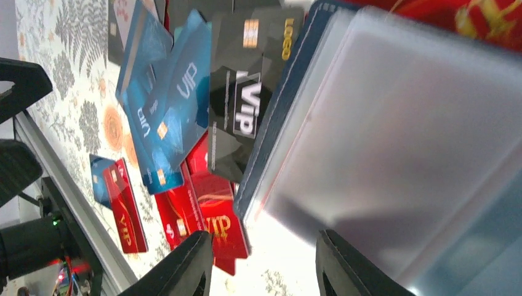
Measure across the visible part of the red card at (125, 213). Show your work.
Physical size ≈ 8.4 cm
Edges: (113, 165), (136, 252)
Apparent size = sqrt((136 - 113)^2 + (252 - 165)^2) = 90 px
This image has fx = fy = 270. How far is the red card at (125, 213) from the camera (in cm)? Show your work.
Depth = focal length * physical size / apparent size = 270 * 8.4 / 90 = 25.2 cm
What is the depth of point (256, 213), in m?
0.116
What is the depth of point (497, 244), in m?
0.077
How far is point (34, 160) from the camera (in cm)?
9.3
